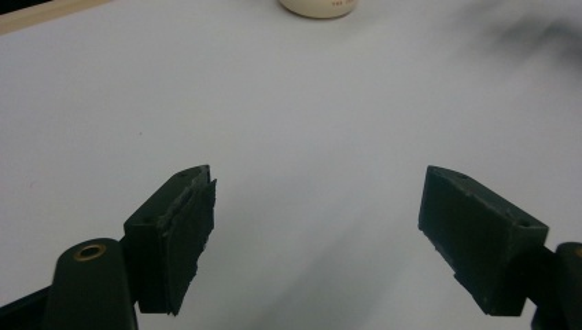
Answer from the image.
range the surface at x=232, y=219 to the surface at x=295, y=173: 2.2 inches
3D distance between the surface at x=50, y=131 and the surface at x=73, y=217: 3.4 inches
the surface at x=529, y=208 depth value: 8.2 inches
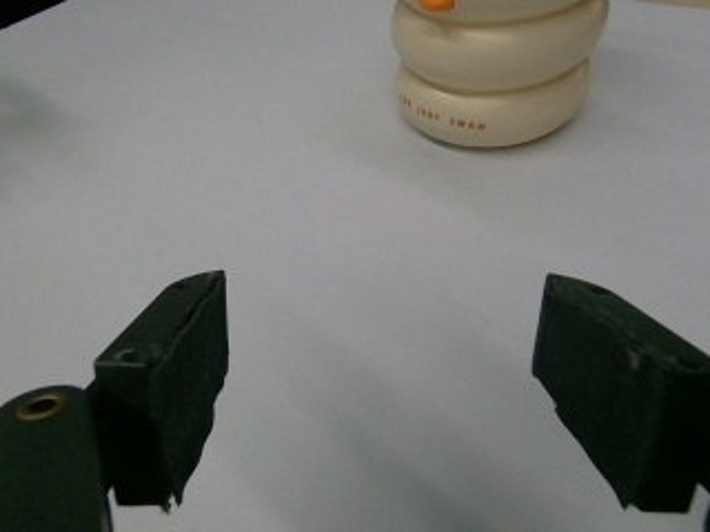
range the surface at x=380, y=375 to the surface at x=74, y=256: 6.9 inches
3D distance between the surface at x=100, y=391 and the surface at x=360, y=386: 4.7 inches
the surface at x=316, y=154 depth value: 10.7 inches
